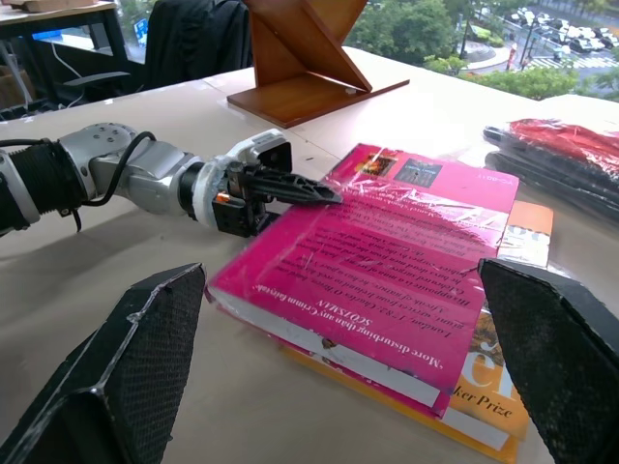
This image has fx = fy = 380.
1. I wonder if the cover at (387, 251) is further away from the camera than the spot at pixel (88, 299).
No.
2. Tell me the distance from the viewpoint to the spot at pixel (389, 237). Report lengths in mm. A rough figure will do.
259
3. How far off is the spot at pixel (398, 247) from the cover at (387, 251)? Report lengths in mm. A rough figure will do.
9
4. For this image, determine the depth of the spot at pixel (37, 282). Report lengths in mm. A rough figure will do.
303
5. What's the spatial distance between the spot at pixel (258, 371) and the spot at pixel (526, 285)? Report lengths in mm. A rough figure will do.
186
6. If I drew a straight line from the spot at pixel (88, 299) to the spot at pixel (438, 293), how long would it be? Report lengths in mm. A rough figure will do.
251
